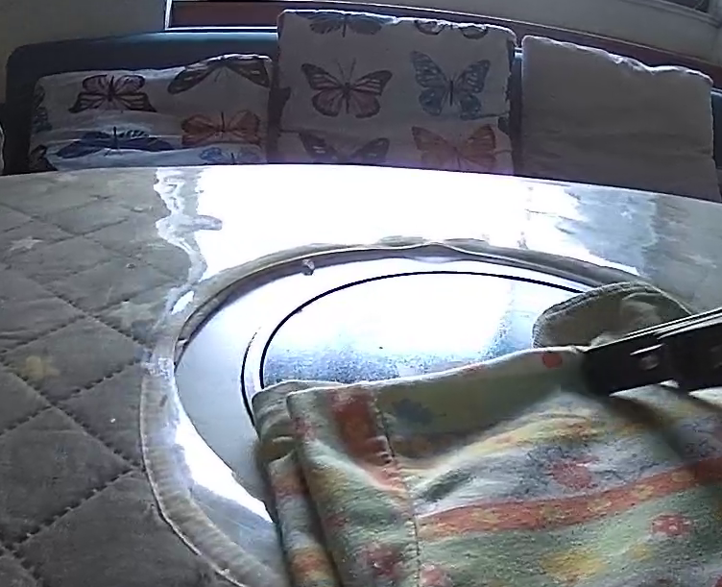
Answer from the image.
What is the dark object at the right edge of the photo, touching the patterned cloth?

It looks like a black gripper jaw.

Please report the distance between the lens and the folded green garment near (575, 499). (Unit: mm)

Around 200 mm

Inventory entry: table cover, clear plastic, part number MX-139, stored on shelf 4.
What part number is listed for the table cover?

MX-139

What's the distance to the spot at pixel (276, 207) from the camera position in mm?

Around 492 mm

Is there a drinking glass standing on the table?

No, there is no drinking glass on the table.

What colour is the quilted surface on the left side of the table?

The quilted surface is grey.

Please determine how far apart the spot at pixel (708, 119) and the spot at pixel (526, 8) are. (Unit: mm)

Around 970 mm

